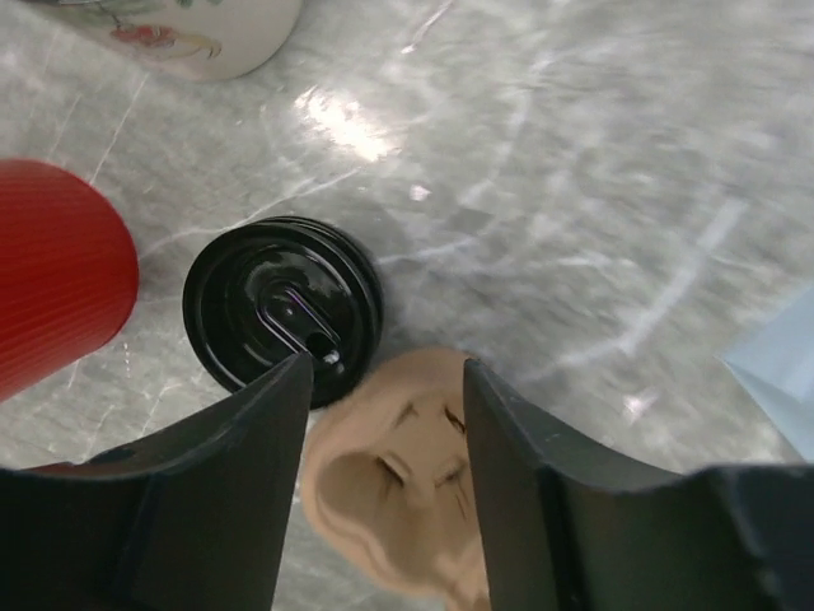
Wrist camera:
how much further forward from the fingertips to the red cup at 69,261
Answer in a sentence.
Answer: The forward offset of the red cup at 69,261 from the gripper's fingertips along the approach axis is 6.4 centimeters.
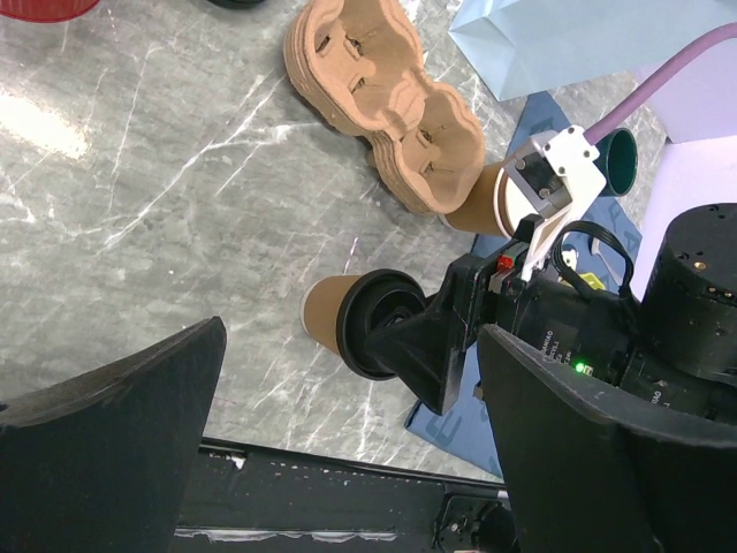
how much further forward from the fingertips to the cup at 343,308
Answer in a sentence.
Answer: The forward offset of the cup at 343,308 from the gripper's fingertips along the approach axis is 11.6 centimeters.
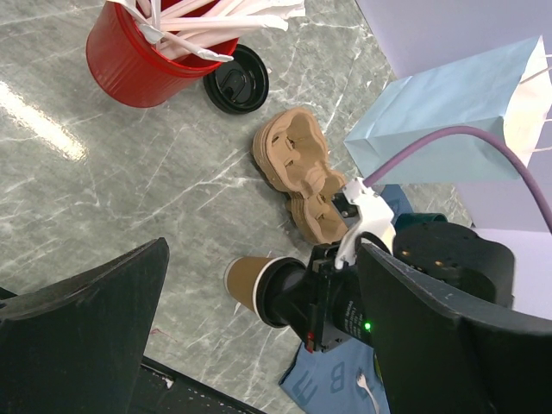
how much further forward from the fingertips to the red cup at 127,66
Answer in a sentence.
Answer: The forward offset of the red cup at 127,66 from the gripper's fingertips along the approach axis is 21.6 centimeters.
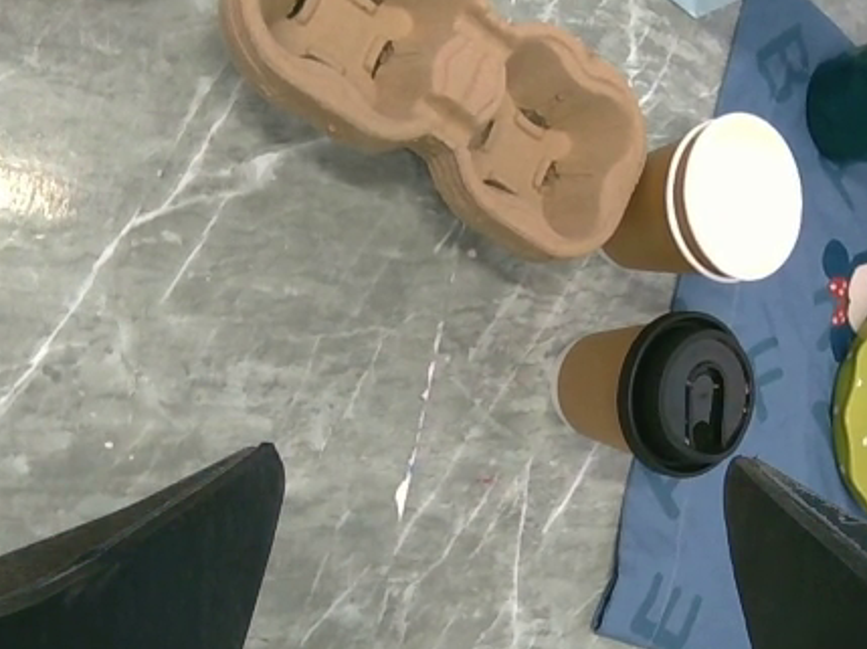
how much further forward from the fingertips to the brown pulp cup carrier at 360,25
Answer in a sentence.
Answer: The forward offset of the brown pulp cup carrier at 360,25 from the gripper's fingertips along the approach axis is 29.1 centimeters.
